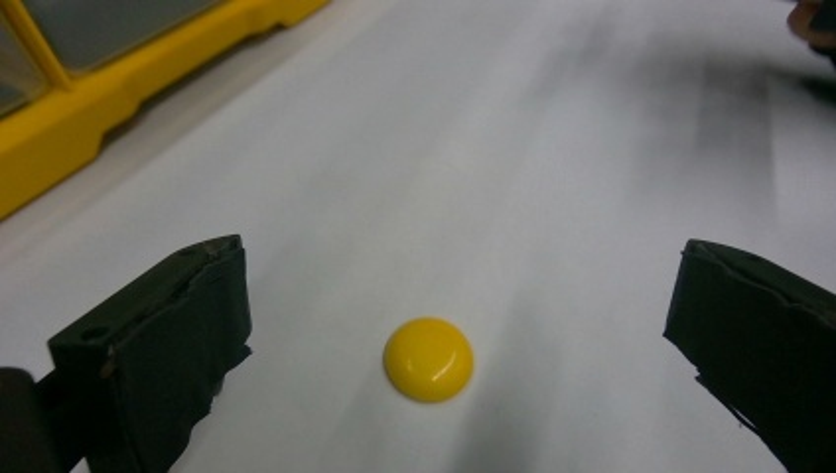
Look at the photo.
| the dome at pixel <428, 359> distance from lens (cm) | 13.9 |
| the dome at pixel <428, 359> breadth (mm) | 29 |
